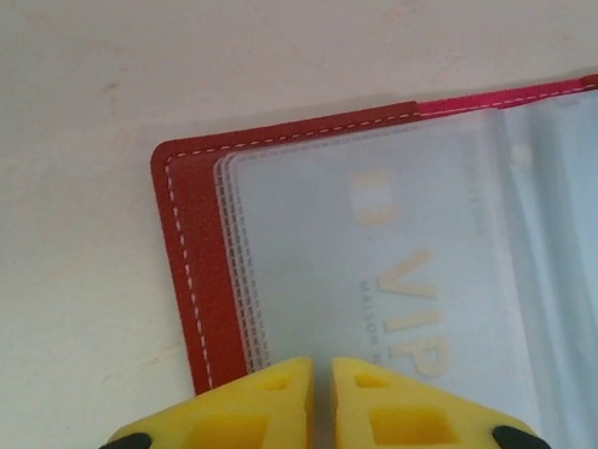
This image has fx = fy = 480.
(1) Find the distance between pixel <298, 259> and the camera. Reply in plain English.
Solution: From the lens, pixel <298, 259> is about 0.106m away.
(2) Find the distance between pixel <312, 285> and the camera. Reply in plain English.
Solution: From the lens, pixel <312, 285> is about 0.106m away.
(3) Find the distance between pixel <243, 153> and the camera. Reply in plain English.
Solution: From the lens, pixel <243, 153> is about 0.105m away.
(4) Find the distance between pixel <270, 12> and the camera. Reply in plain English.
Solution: From the lens, pixel <270, 12> is about 0.106m away.
